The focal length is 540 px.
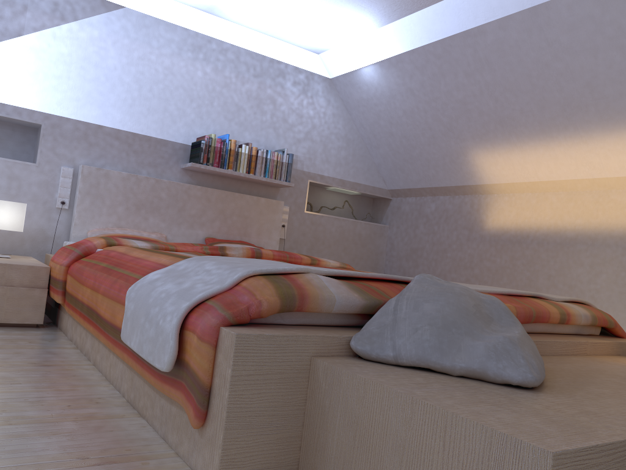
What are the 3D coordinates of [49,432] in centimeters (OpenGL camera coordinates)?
(-70, -53, -145)

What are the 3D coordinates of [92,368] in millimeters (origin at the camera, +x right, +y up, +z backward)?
(-886, -534, -2179)

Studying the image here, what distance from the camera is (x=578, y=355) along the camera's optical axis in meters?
1.98

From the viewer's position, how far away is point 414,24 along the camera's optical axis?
157 inches

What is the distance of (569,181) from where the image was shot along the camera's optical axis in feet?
12.7

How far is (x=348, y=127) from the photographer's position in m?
5.15

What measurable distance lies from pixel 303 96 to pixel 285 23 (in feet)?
2.28

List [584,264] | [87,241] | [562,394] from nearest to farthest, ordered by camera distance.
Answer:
1. [562,394]
2. [87,241]
3. [584,264]

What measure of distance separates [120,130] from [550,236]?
326 cm

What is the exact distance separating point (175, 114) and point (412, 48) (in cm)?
190

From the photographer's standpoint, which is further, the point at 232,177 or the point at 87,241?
the point at 232,177

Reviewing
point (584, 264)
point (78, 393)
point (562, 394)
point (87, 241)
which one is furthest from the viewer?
point (584, 264)

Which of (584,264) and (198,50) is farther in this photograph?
(198,50)

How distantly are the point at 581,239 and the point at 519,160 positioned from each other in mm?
725

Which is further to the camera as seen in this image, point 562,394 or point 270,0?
point 270,0

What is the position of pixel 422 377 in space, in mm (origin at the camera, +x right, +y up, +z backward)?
(250, -325, -1234)

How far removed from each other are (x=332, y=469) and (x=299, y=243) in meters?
3.71

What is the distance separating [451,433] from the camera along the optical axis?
95 cm

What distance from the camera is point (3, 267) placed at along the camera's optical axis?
110 inches

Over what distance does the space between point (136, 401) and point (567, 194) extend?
3.36 metres

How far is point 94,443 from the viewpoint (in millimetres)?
1410

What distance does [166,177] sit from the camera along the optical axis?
13.8ft

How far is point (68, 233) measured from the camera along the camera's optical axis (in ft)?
12.5
